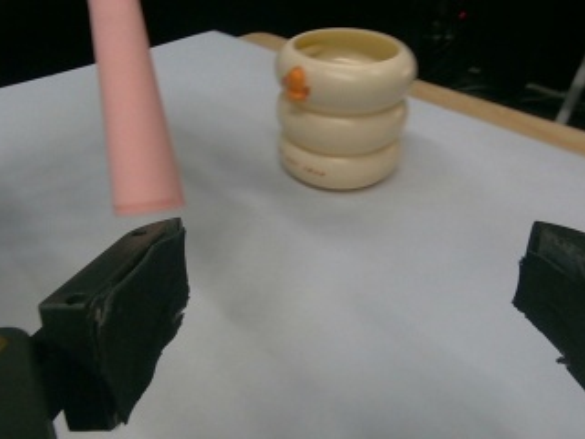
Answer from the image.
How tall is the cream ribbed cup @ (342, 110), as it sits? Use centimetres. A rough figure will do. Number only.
10

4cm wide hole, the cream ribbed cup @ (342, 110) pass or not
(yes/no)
No.

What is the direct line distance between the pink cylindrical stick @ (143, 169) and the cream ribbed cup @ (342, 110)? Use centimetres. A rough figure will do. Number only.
15

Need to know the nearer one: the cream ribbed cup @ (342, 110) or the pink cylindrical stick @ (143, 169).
pink cylindrical stick

